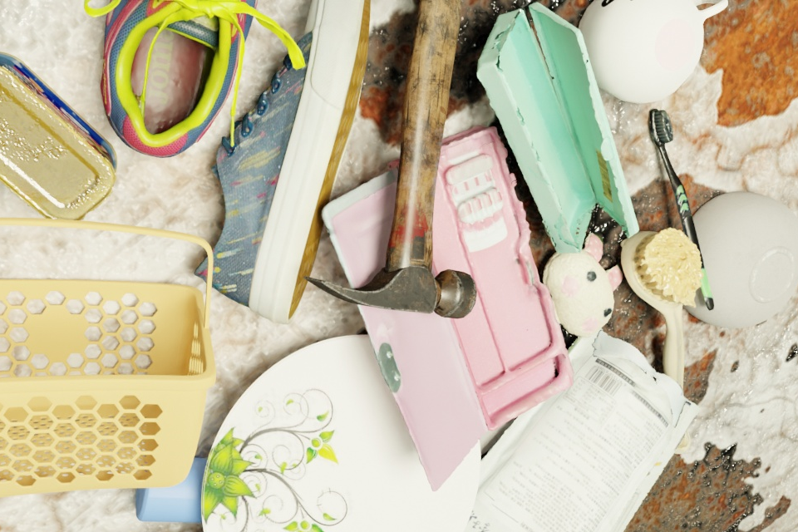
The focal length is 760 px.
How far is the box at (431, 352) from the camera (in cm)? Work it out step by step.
Edge pixels: (392, 167), (493, 428)
Real size parallel to the image plane: about 21.5 cm
Size in pixels = sqrt((493 - 392)^2 + (428 - 167)^2) = 280 px
Depth = focal length * real size / size in pixels = 760 * 21.5 / 280 = 58.4 cm
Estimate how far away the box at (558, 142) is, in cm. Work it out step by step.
Edge pixels: (508, 12), (580, 248)
Real size parallel to the image plane: about 18.2 cm
Size in pixels = sqrt((580 - 508)^2 + (248 - 12)^2) = 247 px
Depth = focal length * real size / size in pixels = 760 * 18.2 / 247 = 56.0 cm
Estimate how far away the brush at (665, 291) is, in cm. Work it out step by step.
Edge pixels: (624, 240), (683, 385)
Real size parallel to the image plane: about 14.9 cm
Size in pixels = sqrt((683 - 624)^2 + (385 - 240)^2) = 157 px
Depth = focal length * real size / size in pixels = 760 * 14.9 / 157 = 72.1 cm
